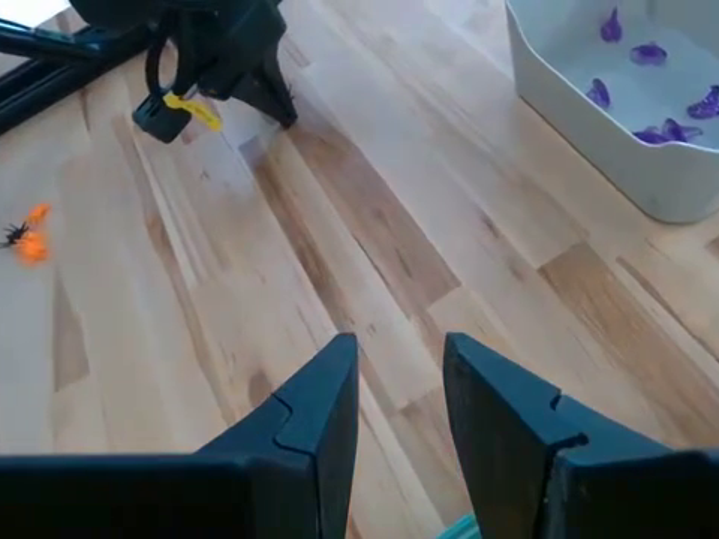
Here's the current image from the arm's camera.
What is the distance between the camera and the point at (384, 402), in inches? 11.9
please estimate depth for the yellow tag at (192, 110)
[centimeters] 37.2
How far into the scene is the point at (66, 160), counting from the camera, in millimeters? 496
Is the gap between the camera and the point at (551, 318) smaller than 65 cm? Yes
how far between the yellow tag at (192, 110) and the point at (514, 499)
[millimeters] 372
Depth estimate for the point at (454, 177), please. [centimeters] 36.6
